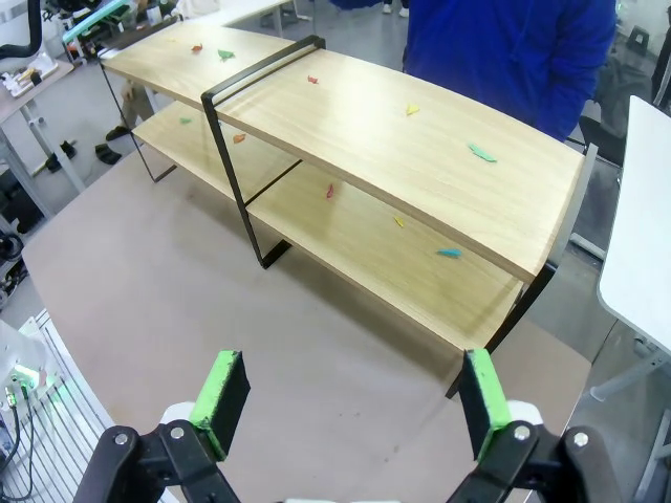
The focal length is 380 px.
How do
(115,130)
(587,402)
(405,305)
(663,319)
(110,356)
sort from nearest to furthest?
(405,305) → (110,356) → (663,319) → (587,402) → (115,130)

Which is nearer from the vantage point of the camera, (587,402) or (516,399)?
(516,399)

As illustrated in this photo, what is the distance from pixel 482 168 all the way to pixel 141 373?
611 millimetres

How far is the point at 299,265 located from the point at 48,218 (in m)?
2.15

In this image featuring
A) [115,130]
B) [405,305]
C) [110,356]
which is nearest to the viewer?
[405,305]

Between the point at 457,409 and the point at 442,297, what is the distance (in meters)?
0.20

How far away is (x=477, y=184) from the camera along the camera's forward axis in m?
0.32

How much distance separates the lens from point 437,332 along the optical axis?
0.43 metres

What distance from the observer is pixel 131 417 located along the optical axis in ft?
1.76

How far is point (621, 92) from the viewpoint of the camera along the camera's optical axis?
1429mm

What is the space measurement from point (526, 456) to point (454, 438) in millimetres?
495

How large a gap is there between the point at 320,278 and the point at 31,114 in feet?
6.40

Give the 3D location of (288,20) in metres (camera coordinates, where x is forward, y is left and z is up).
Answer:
(3.468, 0.505, 2.540)

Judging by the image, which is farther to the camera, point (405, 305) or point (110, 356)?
point (110, 356)

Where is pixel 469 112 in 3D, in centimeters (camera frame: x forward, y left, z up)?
(38.5, -14.8, 16.3)

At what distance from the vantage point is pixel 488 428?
0.302 feet

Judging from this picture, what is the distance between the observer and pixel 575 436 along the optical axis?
75 mm

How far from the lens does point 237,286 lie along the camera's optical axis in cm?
67.5

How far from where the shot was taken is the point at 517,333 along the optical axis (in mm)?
591

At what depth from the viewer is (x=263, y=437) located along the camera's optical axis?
0.52 m

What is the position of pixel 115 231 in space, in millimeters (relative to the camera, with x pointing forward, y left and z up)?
(773, 508, 64)

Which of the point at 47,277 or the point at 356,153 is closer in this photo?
the point at 356,153

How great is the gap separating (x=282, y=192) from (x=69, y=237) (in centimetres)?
60.6
